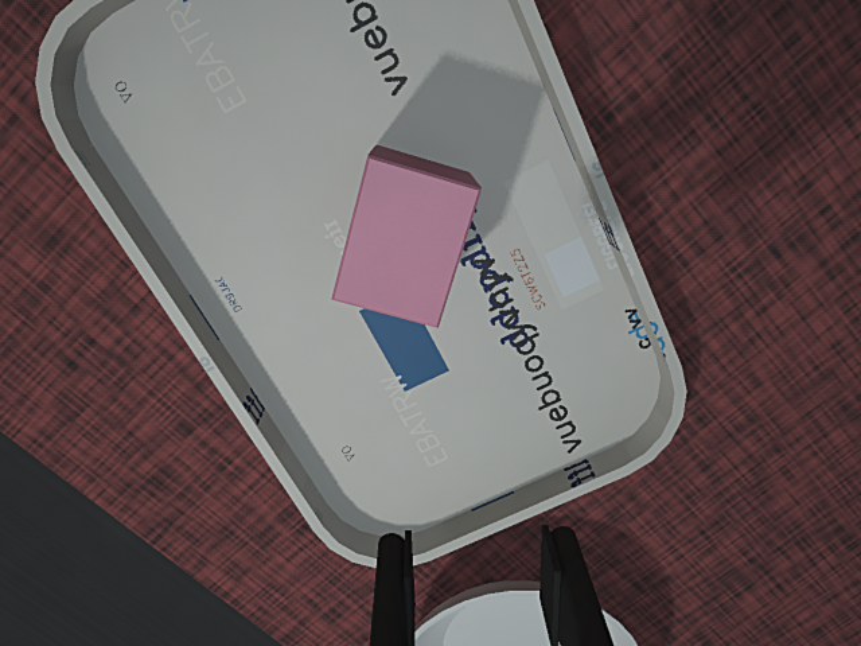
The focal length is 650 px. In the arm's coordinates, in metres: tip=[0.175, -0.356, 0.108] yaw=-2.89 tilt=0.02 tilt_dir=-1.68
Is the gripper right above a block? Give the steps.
Block: at (405, 236)
Where the gripper would land: (449, 362)
Offset right in the picture ≈ -0.015 m
Offset up in the picture ≈ 0.068 m
Picture right, in the arm's axes = (cos(yaw), sin(yaw)) = (cos(-2.89), sin(-2.89)) = (-0.969, -0.249)
Picture up, in the arm's axes = (-sin(yaw), cos(yaw)) = (0.249, -0.969)
Move = offset right * picture right + offset up * picture up = -0.015 * (-0.969, -0.249) + 0.068 * (0.249, -0.969) = (0.031, -0.062) m
New position = tip + move = (0.175, -0.356) + (0.031, -0.062) = (0.206, -0.418) m
Length of the move = sqrt(0.031^2 + (-0.062)^2) = 0.069 m
Lined up (within 0.02 m)? 0.069 >= 0.02, so no
